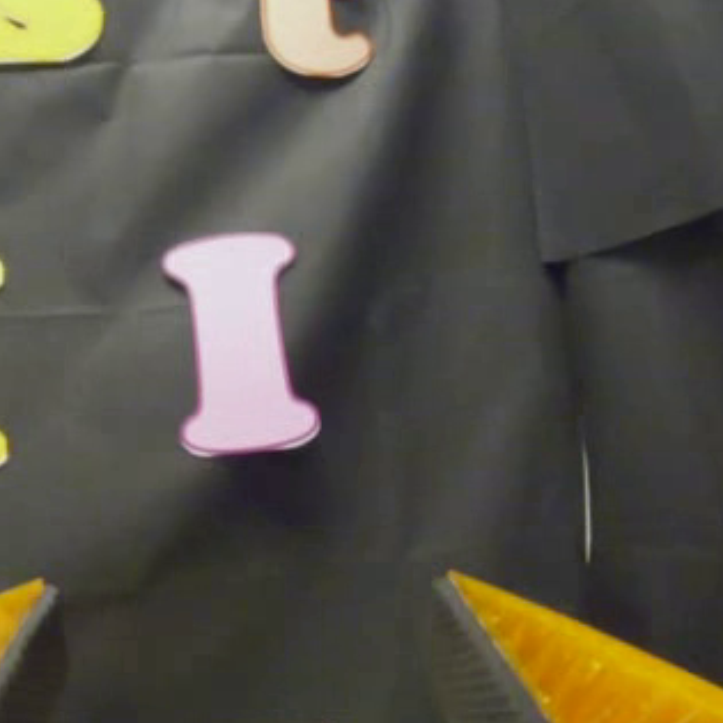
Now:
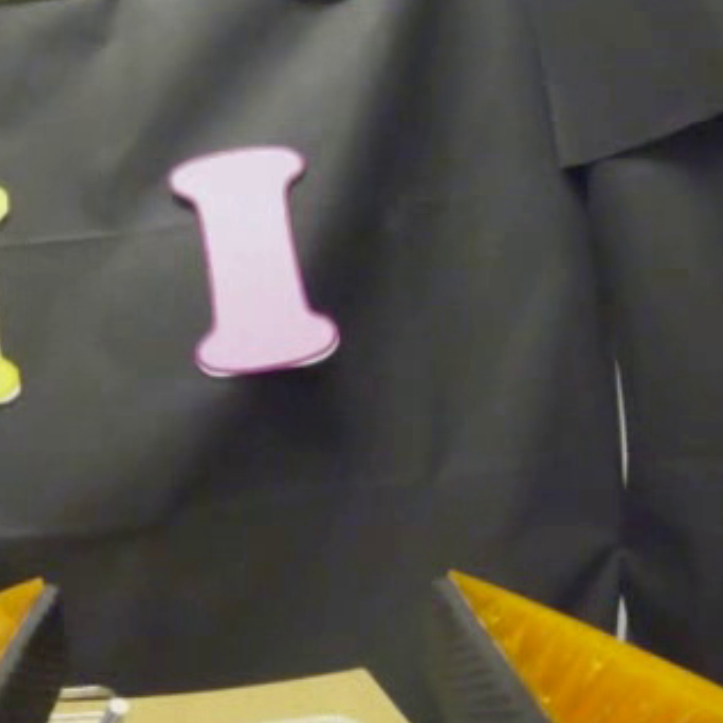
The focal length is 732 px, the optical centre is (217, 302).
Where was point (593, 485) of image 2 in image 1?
[556, 567]
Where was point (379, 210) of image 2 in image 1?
[365, 300]
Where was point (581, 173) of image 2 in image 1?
[561, 270]
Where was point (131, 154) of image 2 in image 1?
[127, 232]
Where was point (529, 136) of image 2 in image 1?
[513, 232]
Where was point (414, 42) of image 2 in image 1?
[408, 132]
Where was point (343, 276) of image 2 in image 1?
[326, 364]
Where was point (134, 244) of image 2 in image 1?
[125, 322]
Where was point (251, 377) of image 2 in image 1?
[233, 457]
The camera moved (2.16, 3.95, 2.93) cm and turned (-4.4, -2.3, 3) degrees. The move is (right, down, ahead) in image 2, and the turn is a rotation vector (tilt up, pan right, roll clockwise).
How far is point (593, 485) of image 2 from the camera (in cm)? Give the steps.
Match in image 1: (556, 567)
Lens distortion: too large to triangulate
Estimated depth: about 81.0 cm
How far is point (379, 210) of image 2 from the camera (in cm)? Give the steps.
Match in image 1: (365, 300)
Lens distortion: too large to triangulate
Estimated depth: about 85.7 cm
